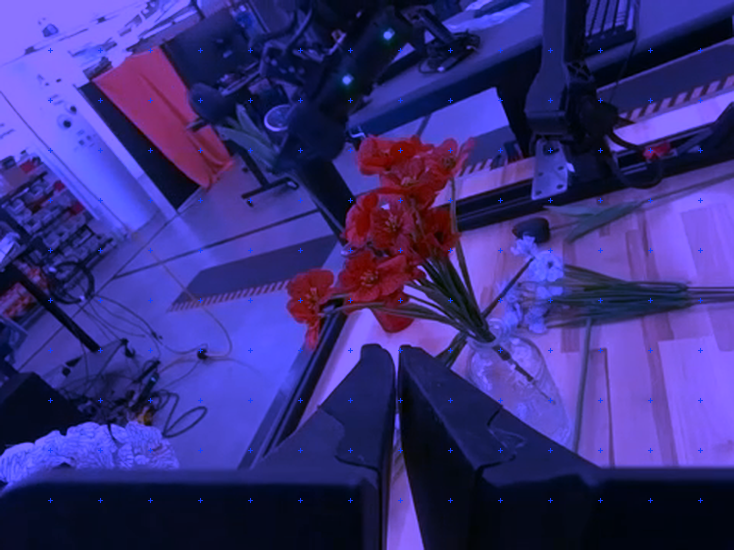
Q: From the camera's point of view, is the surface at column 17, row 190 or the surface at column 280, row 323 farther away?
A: The surface at column 17, row 190
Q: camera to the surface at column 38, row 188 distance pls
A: About 5.31 m
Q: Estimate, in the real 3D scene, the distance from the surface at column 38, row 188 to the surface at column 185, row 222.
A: About 1.67 m
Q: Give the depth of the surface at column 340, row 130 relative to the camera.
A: About 0.49 m
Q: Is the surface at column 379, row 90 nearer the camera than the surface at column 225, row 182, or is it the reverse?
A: The surface at column 379, row 90
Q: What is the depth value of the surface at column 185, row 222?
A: About 5.39 m
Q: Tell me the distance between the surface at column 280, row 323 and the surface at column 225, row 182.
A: About 3.54 m
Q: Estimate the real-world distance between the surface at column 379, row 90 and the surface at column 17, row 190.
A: About 5.52 m
